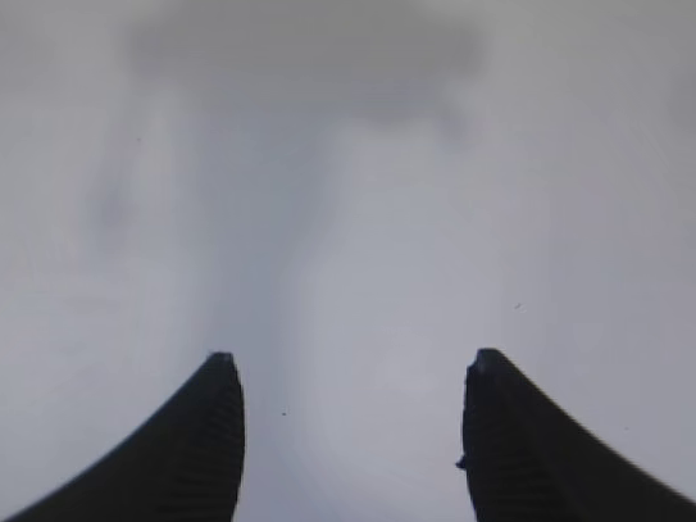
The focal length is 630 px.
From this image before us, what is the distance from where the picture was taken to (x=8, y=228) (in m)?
0.32

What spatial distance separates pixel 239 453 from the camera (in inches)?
4.55

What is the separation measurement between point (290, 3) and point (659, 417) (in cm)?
27.6

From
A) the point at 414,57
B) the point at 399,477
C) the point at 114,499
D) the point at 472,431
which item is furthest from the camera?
the point at 399,477

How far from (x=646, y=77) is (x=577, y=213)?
7.2cm

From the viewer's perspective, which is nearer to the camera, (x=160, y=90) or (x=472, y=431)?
(x=472, y=431)

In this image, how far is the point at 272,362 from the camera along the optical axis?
12.86 inches

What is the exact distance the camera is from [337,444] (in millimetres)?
331

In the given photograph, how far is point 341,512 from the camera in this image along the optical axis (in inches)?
13.25

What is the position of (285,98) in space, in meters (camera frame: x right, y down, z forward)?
(-0.031, -0.080, 0.308)

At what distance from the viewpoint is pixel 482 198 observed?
31.0 centimetres

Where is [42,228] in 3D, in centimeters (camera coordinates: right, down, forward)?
(-15.4, -1.6, 32.2)

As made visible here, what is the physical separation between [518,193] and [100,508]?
10.60 inches

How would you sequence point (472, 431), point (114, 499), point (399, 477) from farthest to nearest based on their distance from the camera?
1. point (399, 477)
2. point (472, 431)
3. point (114, 499)

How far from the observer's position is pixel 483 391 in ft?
0.34

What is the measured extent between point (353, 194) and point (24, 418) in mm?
208

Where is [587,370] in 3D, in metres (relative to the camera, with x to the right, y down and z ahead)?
(0.121, 0.055, 0.320)

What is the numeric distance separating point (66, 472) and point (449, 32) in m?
0.30

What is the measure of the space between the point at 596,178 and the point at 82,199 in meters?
0.26

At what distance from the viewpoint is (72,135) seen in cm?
31.5

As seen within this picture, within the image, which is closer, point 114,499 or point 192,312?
point 114,499

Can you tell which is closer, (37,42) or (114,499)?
(114,499)

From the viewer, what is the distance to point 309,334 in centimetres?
32.4
